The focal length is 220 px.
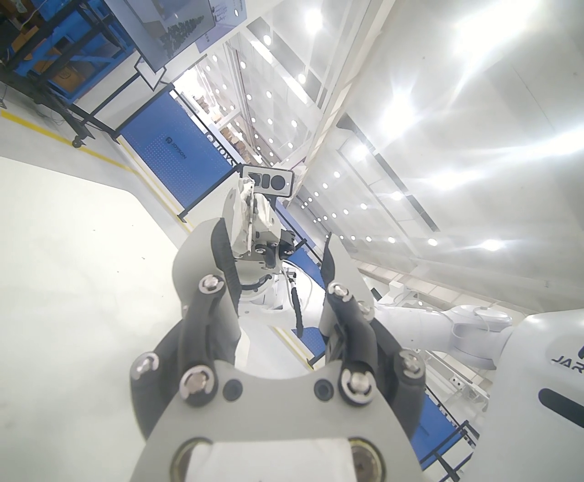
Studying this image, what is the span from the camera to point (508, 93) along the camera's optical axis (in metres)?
2.140

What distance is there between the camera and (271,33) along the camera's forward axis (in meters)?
4.269

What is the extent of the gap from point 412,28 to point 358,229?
523.9cm

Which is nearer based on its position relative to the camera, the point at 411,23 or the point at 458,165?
the point at 411,23

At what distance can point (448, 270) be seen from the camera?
4947mm

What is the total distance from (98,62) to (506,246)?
6.146 m

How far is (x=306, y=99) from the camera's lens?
4.752 meters

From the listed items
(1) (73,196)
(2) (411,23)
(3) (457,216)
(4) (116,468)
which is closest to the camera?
(4) (116,468)

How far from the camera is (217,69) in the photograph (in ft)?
18.865

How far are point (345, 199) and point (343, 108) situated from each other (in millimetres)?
2781

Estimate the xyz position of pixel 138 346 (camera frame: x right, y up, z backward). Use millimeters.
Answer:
(-216, -157, -314)

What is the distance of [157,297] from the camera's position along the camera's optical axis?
0.435m

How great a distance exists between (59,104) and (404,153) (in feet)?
15.472

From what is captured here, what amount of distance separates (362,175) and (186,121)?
12.966ft

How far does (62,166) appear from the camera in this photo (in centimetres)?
158.2

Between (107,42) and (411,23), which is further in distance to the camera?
(411,23)

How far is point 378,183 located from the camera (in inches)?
195.10

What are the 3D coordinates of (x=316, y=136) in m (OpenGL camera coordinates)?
(0.781, 2.460, -5.088)

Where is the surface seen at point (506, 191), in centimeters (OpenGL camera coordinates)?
(314.5, 69.6, -287.0)

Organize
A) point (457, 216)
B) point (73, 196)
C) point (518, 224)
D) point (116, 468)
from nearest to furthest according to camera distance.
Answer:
point (116, 468), point (73, 196), point (518, 224), point (457, 216)

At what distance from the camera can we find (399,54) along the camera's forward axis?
2899 millimetres

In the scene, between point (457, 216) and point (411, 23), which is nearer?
point (411, 23)

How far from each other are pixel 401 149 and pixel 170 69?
386.0cm
